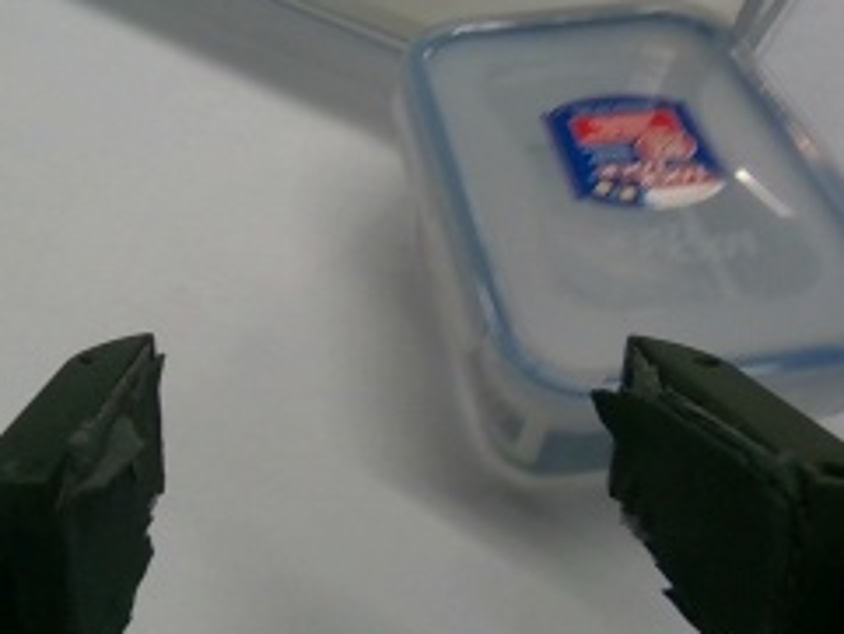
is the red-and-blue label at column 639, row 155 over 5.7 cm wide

No

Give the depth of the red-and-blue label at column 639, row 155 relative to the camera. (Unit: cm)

17.8 cm

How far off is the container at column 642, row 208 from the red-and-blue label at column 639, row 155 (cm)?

1.7 cm

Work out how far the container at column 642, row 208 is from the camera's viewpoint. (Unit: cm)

16.9 cm

